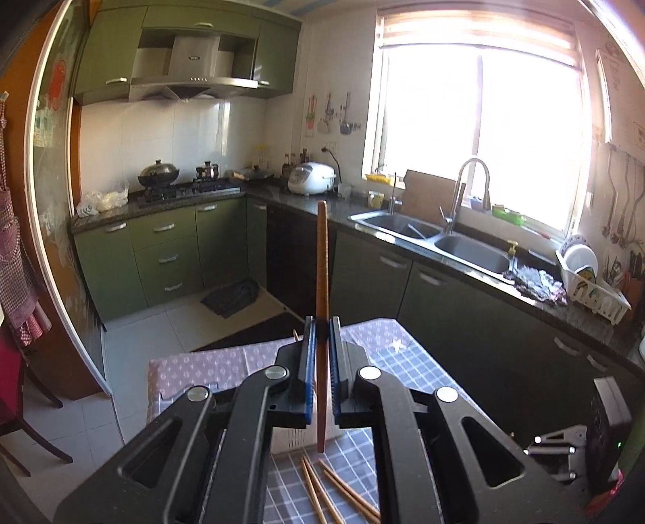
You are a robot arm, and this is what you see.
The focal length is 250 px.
1. Which of the spot at pixel [294, 241] and the spot at pixel [493, 294] is at the greater distance from the camera?
The spot at pixel [294, 241].
2. Which of the spot at pixel [217, 292] and the spot at pixel [151, 345] is at the greater distance from the camera?
The spot at pixel [217, 292].
3. Which of the spot at pixel [525, 257] and the spot at pixel [388, 62] is at the greater distance from the camera?
The spot at pixel [388, 62].
